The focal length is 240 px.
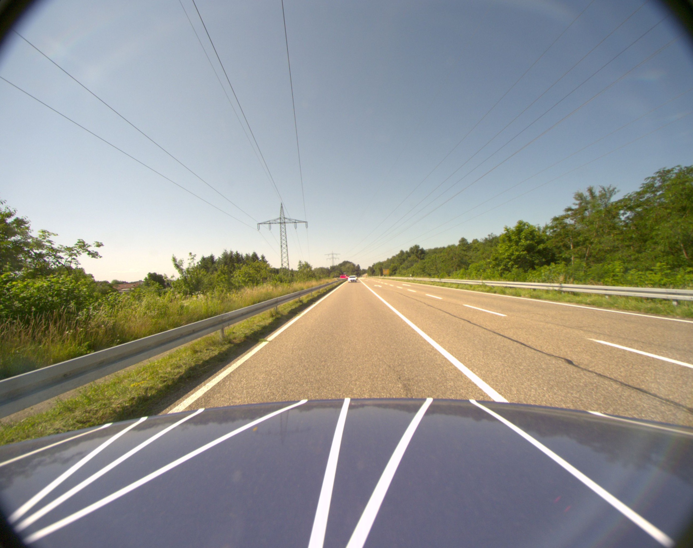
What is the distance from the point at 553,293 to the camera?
38.8 ft

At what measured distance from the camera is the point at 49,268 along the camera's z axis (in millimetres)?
9127

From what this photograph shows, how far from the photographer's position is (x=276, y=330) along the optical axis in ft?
25.3

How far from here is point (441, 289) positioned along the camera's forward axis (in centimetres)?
2205

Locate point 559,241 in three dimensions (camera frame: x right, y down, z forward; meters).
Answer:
(18.39, -3.07, 21.09)

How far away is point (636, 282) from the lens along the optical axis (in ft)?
36.7

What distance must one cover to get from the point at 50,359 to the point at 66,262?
26.2 ft

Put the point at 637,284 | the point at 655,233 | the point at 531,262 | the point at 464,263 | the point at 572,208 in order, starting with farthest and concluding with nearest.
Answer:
the point at 464,263
the point at 531,262
the point at 572,208
the point at 655,233
the point at 637,284

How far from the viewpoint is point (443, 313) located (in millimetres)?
9692

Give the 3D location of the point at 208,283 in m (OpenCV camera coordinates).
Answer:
(-16.43, 0.76, 28.77)

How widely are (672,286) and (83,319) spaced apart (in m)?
22.2

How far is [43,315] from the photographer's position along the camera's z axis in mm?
5921

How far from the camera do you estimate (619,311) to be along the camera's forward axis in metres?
8.55

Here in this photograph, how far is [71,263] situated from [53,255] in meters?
0.66

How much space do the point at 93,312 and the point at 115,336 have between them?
8.91 ft

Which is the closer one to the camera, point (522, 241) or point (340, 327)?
point (340, 327)

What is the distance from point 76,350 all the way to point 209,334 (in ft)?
12.2

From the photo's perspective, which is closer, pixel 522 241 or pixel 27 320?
pixel 27 320

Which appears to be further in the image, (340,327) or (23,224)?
(23,224)

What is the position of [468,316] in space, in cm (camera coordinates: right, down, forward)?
(442, 144, 890)

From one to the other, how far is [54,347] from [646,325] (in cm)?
1487

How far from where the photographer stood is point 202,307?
10.7 meters

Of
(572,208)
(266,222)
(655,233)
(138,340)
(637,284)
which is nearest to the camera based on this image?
(138,340)
